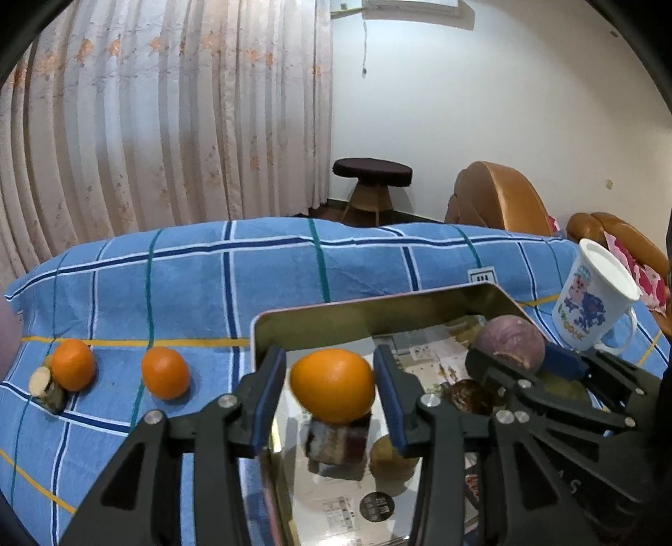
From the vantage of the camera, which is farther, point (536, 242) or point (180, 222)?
point (180, 222)

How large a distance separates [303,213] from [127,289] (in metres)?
2.038

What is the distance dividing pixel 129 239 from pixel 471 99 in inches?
97.79

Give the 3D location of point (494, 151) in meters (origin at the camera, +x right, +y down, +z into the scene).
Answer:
(1.478, -1.206, 1.690)

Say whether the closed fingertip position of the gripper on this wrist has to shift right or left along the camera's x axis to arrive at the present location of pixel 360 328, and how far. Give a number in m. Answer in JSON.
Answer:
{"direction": "right", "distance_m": 0.024}

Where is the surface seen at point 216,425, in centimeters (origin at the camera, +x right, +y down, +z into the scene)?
(-3.4, 4.2, 6.5)

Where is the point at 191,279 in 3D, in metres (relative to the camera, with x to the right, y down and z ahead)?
(-0.115, -0.007, 0.195)

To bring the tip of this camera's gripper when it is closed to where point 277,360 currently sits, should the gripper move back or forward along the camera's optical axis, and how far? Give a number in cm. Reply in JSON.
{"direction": "back", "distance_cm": 2.4}

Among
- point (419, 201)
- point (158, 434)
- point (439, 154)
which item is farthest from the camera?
point (419, 201)

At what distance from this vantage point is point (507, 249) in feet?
0.763

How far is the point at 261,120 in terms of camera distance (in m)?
1.286

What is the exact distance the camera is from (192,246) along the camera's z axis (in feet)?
0.668

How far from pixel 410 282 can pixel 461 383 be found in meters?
0.098

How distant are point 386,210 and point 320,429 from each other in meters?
2.034

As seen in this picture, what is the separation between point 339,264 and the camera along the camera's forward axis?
206mm

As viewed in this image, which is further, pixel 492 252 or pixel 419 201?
pixel 419 201

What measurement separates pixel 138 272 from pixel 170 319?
5.8 cm

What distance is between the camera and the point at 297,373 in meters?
0.103

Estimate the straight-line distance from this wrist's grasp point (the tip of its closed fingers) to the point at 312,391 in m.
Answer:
0.035

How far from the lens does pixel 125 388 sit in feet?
0.470

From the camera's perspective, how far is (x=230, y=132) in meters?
1.077

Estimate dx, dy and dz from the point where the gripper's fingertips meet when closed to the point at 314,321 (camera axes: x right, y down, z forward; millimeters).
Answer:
(-9, -12, 39)

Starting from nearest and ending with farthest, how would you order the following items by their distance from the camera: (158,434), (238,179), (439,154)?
1. (158,434)
2. (238,179)
3. (439,154)

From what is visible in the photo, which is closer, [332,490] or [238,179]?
[332,490]

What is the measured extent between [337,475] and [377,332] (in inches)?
4.43

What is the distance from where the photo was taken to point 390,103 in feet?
5.901

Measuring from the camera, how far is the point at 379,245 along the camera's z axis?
0.216 m
